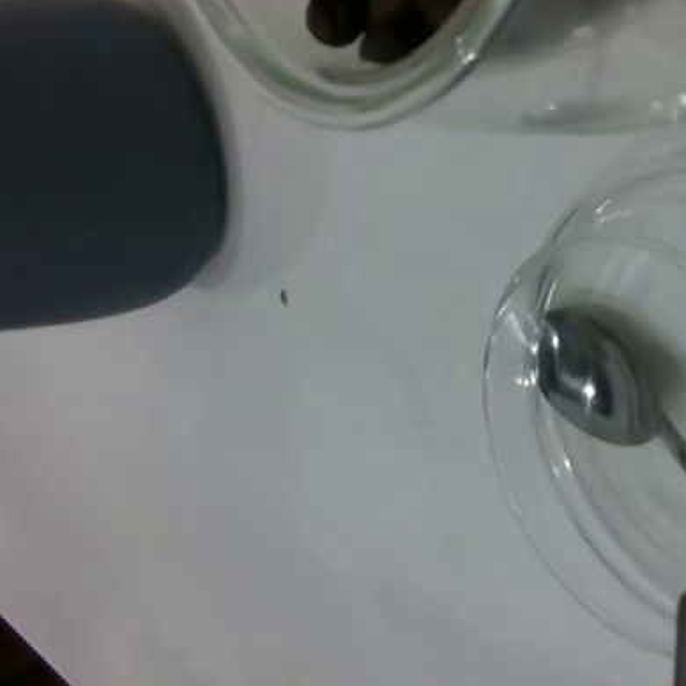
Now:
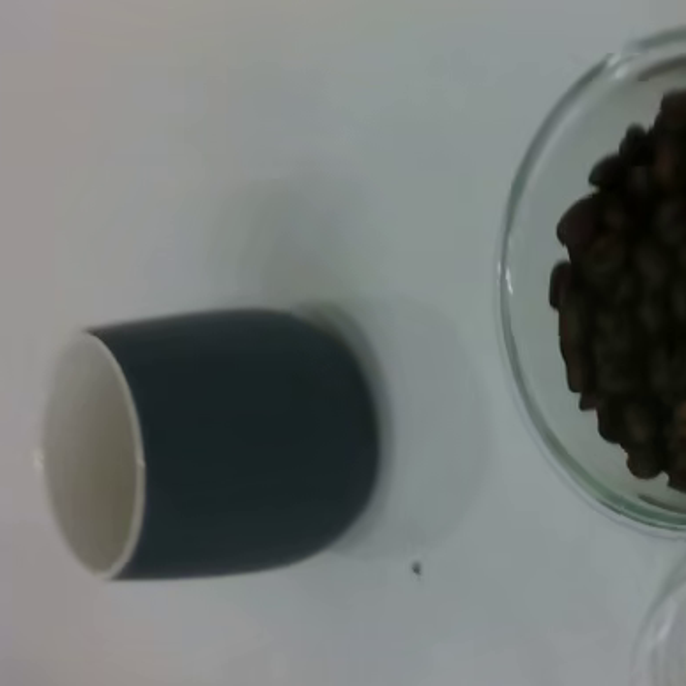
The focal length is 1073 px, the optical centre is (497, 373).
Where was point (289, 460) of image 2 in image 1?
[97, 181]
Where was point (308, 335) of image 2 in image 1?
[118, 24]
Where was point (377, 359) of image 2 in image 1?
[209, 47]
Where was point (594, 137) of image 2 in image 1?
out of view
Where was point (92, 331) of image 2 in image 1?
out of view
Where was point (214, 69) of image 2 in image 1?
out of view
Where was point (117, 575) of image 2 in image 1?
out of view
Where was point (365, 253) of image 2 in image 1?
out of view
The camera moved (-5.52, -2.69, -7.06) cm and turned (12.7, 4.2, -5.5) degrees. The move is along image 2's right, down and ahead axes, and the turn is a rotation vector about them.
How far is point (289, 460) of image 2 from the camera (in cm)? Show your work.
In image 1: (97, 181)
Lens distortion: small
Without the rotation = (97, 181) rotated by (-12.7, -4.2, 5.5) degrees = (23, 377)
Parallax in x = 23 - 289 = -266 px
Pixels from centre = 23 - 497 = -474 px
Depth = (focal length × move right - pixels from centre × move ahead) / parallax = (1073 × (-5.52) - (-474) × (-7.06)) / (-266) = (-5922.96 - 3346.44) / (-266) = -9269.4 / (-266) = 34.8 cm
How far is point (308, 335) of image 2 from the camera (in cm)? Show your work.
In image 1: (118, 24)
Lens distortion: small
Without the rotation = (118, 24) rotated by (-12.7, -4.2, 5.5) degrees = (72, 230)
Parallax in x = 72 - 308 = -236 px
Pixels from centre = 72 - 497 = -425 px
Depth = (focal length × move right - pixels from centre × move ahead) / parallax = (1073 × (-5.52) - (-425) × (-7.06)) / (-236) = (-5922.96 - 3000.5) / (-236) = -8923.46 / (-236) = 37.8 cm
